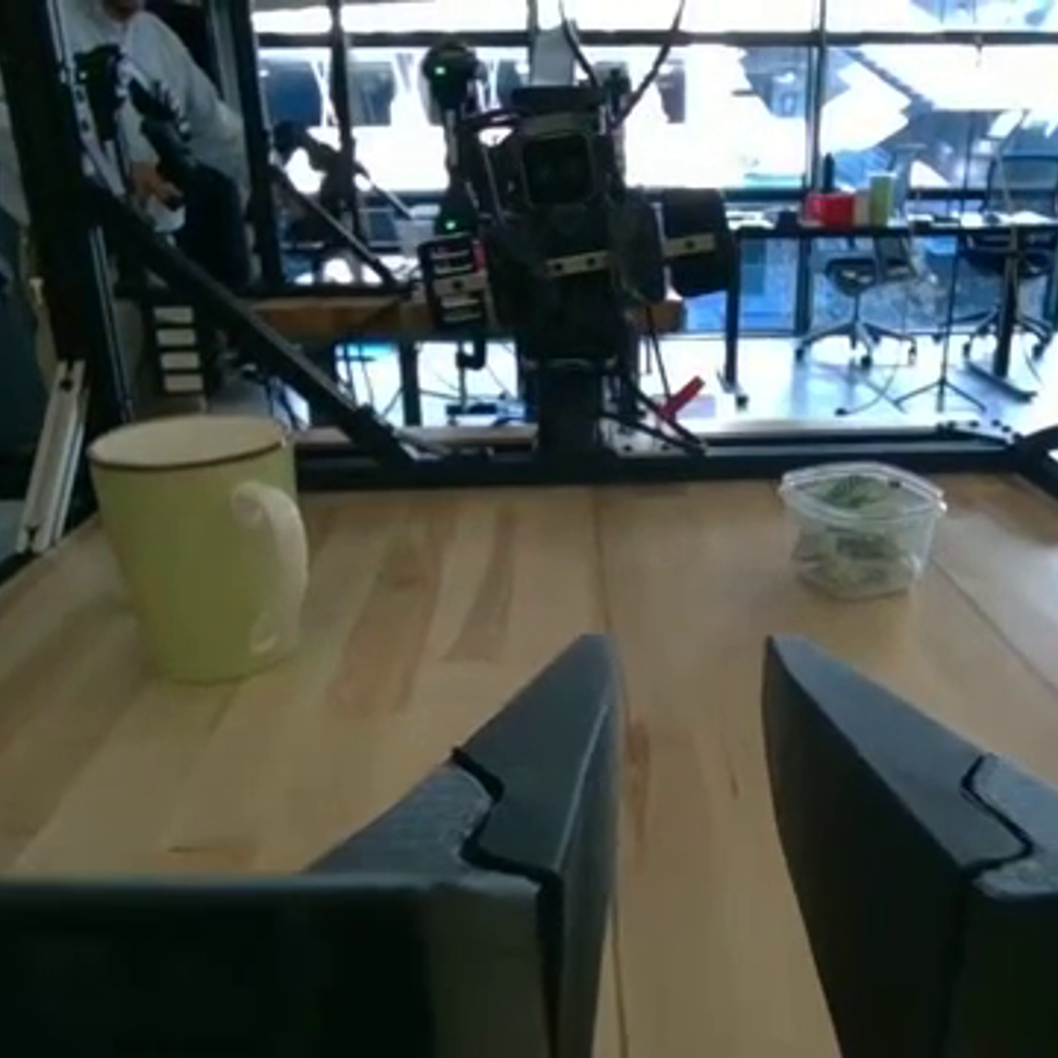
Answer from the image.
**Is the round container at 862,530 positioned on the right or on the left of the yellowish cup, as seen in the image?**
right

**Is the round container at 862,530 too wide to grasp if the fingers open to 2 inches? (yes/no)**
yes

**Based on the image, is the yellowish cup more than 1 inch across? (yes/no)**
yes

